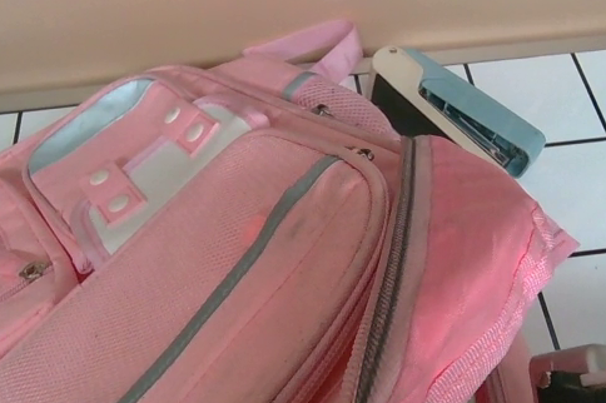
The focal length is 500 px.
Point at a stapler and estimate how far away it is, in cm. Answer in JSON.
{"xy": [422, 96], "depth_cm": 38.2}
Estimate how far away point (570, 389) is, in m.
0.148
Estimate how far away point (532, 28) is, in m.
0.465
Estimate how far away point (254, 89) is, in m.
0.321
